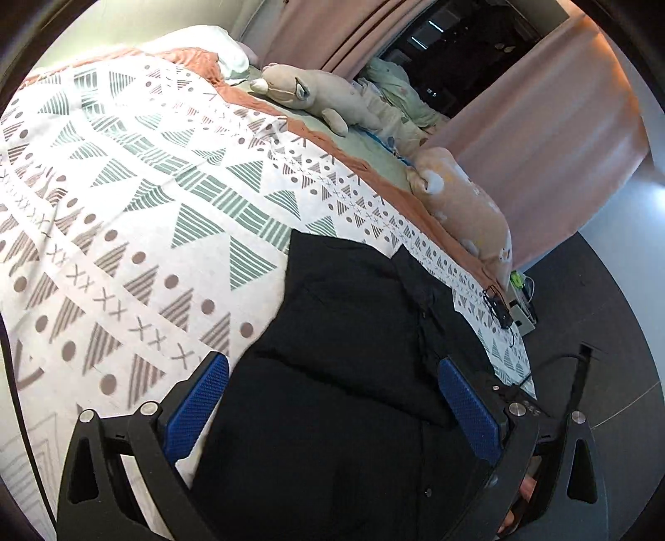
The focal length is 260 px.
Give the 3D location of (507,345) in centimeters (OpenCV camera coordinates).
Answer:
(56.3, 19.9, 65.2)

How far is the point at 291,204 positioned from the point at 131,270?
10.56 inches

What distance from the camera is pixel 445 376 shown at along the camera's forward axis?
0.327ft

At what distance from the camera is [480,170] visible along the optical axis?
1190 mm

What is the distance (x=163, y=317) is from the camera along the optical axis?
190mm

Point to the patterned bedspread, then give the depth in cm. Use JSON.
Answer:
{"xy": [125, 199], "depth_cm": 21.7}

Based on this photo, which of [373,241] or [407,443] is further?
[373,241]

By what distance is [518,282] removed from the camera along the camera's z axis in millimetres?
1391

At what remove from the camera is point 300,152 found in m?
0.51

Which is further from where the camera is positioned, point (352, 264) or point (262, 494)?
point (352, 264)

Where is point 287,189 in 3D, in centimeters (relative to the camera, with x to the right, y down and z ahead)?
(-7.2, -16.0, 41.7)

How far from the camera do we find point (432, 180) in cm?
80.7

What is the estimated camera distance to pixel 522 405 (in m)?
0.06

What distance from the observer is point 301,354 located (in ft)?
0.78

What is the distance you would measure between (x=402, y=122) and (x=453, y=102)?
885mm

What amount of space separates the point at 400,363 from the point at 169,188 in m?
0.38

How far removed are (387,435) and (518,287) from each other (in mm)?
1666

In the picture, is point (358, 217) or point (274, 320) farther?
point (358, 217)
